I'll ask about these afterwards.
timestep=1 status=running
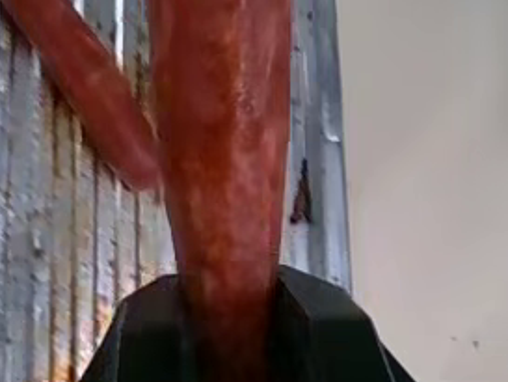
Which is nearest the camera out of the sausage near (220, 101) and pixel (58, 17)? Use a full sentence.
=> Of the sausage near (220, 101) and pixel (58, 17), the camera is closer to the sausage near (220, 101).
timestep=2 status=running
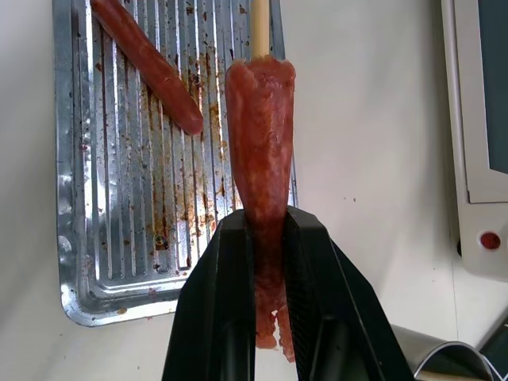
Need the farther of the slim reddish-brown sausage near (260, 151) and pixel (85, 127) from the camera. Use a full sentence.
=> Of the slim reddish-brown sausage near (260, 151) and pixel (85, 127), the one farther from the camera is pixel (85, 127).
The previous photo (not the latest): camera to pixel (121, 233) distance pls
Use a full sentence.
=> By my estimate, pixel (121, 233) is 21.5 cm from the camera.
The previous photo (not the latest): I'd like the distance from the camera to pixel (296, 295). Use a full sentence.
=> Looking through the camera, pixel (296, 295) is about 8.4 cm away.
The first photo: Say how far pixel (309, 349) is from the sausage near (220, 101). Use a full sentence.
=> A straight line from pixel (309, 349) to the sausage near (220, 101) would be 2.9 cm long.
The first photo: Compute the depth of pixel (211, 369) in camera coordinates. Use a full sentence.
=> In camera coordinates, pixel (211, 369) has a depth of 8.5 cm.
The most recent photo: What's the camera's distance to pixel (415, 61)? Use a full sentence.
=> Pixel (415, 61) is at a depth of 27.6 cm.
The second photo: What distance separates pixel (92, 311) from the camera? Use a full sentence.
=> Along the camera's viewing axis, pixel (92, 311) is 16.6 cm out.
